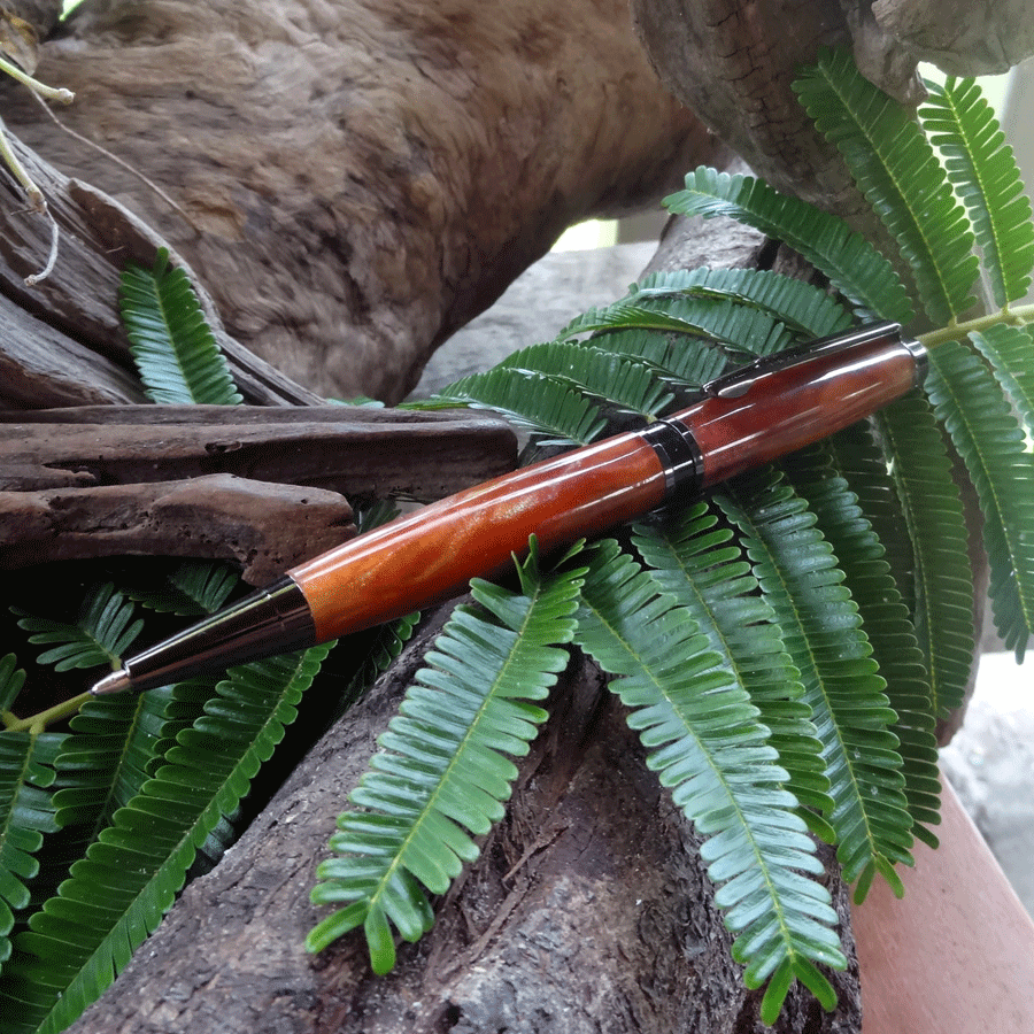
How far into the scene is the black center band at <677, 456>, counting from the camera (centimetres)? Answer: About 19.3 centimetres.
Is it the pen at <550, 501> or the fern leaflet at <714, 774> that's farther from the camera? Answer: My answer is the pen.
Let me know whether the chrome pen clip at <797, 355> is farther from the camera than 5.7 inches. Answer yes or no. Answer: yes
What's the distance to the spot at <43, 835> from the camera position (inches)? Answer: Estimated at 6.8 inches.
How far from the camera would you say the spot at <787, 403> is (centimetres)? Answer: Somewhere near 20.3 centimetres.
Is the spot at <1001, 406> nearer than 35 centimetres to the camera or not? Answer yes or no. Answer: yes
